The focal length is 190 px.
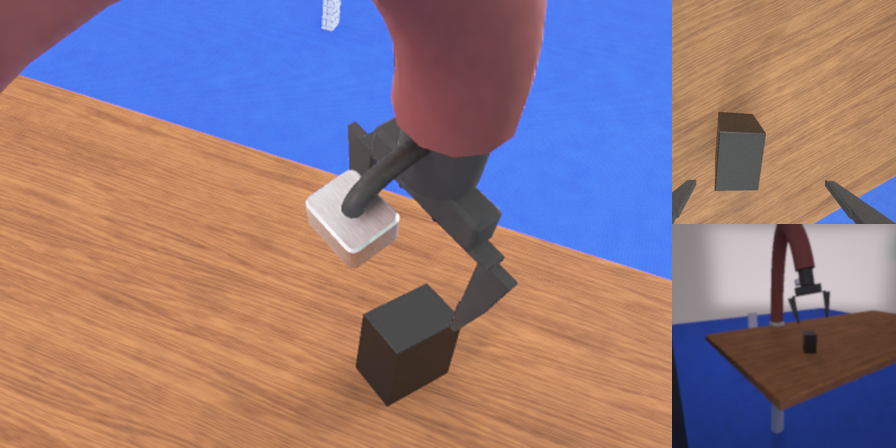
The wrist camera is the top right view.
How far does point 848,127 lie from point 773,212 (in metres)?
0.191

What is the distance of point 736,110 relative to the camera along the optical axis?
25.9 cm

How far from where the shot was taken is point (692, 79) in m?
0.228

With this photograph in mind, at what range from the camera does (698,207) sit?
277mm

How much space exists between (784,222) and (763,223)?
0.039m

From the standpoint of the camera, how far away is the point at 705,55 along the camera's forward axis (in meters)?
0.226

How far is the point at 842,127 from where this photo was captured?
0.327m

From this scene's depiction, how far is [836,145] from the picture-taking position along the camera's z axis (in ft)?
1.090

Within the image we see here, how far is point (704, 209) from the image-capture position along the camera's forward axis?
0.925 ft

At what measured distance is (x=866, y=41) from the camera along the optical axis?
0.300 m

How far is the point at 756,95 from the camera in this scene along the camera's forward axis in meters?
0.263

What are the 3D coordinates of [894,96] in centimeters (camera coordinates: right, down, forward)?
(17.5, -2.6, 34.4)

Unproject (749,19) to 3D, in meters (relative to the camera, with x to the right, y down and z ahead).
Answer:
(-0.044, -0.117, 0.234)

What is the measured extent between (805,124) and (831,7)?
0.166 meters

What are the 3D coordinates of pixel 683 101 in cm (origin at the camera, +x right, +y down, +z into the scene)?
(-13.2, -1.4, 23.1)

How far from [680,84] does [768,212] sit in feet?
0.836
